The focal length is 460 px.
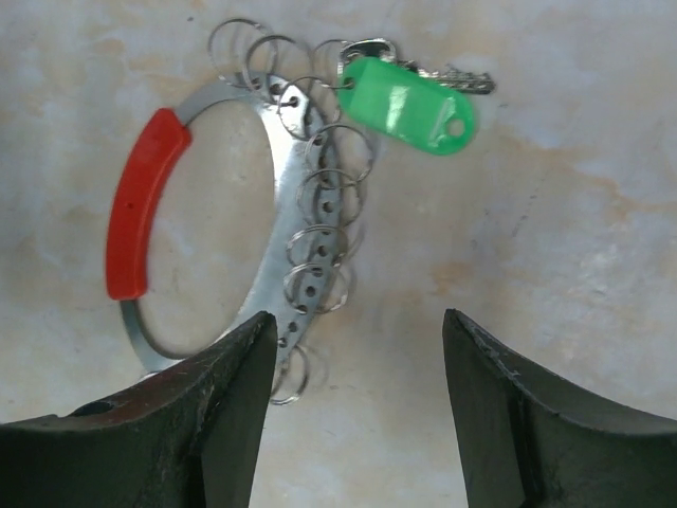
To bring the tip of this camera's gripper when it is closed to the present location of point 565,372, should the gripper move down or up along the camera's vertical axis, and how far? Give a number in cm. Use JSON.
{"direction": "down", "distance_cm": 2.0}

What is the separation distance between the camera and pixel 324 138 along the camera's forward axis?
0.166 meters

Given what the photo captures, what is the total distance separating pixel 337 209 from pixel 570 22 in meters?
0.098

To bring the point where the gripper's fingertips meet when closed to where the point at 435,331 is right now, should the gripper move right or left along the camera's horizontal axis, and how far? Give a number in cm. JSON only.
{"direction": "right", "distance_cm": 2.8}

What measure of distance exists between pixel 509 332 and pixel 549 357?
16mm

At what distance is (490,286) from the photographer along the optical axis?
0.158 m

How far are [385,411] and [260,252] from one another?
0.078m

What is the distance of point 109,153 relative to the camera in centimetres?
19.4

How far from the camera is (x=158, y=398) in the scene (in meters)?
0.082

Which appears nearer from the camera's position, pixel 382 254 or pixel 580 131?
pixel 580 131

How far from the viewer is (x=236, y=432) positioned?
0.103m

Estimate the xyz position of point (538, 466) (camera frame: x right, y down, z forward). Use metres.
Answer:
(0.030, 0.032, 0.066)

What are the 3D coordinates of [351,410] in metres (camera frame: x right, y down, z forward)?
(0.006, 0.061, 0.180)

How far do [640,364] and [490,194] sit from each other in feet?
0.254

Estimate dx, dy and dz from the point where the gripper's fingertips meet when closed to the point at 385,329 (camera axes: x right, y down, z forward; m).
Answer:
(0.011, 0.007, 0.022)

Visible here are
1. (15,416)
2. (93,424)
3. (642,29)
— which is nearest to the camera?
(93,424)

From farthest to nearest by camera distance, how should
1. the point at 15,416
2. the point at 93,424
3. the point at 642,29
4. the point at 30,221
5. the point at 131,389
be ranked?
the point at 15,416, the point at 30,221, the point at 642,29, the point at 131,389, the point at 93,424

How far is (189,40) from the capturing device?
0.580 ft

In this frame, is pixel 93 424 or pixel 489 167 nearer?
pixel 93 424

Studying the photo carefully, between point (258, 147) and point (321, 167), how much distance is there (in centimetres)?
2.6

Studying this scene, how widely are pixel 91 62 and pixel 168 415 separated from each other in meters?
0.172

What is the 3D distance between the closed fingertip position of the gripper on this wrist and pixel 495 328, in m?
0.050

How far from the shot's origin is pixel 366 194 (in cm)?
16.6

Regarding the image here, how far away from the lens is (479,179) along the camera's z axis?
0.154 meters

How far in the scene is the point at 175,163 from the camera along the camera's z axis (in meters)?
0.185

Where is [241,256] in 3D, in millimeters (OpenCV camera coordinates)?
(-38, 1, 184)

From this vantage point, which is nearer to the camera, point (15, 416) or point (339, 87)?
point (339, 87)
